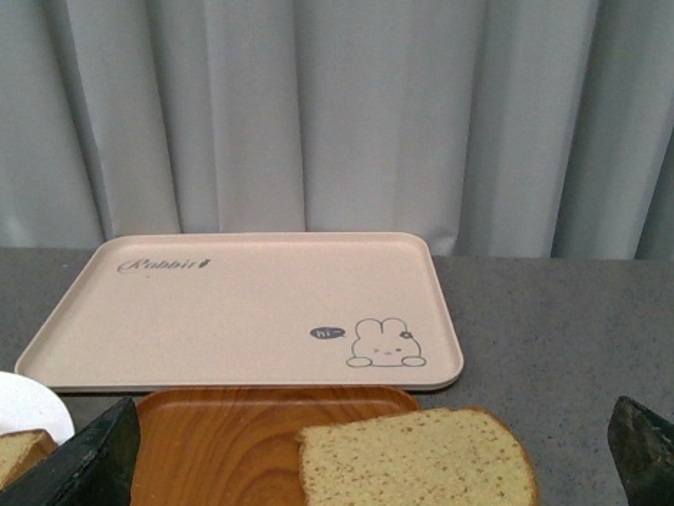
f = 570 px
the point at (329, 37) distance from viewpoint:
57.0 centimetres
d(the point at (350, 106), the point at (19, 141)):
36.3 centimetres
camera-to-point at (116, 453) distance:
8.6 centimetres
